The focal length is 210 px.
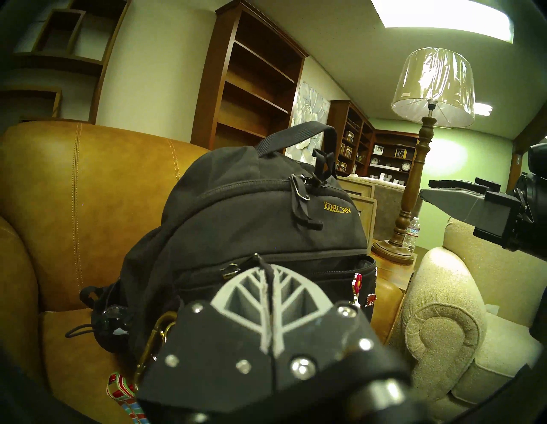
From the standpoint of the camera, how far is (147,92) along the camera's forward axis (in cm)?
135.6

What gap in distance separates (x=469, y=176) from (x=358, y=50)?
3143mm

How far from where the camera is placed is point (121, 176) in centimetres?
52.5

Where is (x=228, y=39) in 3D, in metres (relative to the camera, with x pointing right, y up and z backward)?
(-0.328, 1.291, -1.391)

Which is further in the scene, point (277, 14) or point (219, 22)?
point (277, 14)

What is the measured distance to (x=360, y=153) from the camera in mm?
4061

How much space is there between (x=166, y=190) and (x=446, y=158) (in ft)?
15.68

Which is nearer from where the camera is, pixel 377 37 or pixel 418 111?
pixel 418 111

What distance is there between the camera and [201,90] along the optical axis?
161.0 cm

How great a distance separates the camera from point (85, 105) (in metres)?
1.09

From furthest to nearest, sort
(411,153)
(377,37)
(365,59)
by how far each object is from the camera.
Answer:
(411,153) > (365,59) > (377,37)

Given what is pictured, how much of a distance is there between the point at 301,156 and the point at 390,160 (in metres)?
2.30

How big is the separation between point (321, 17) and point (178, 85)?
61.58 inches

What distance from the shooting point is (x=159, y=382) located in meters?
0.05

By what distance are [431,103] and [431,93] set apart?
0.16 m

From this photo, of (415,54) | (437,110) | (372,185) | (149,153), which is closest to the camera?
(149,153)

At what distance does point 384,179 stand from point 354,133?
1.25 metres

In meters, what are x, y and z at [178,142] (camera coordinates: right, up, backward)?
(-0.347, 0.251, -0.736)

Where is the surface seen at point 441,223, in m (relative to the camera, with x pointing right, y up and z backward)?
(3.251, -0.243, -3.604)

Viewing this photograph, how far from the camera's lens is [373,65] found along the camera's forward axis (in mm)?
2408

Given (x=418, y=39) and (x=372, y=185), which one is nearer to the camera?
(x=372, y=185)

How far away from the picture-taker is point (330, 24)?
1.83 meters

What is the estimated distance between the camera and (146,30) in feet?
3.86
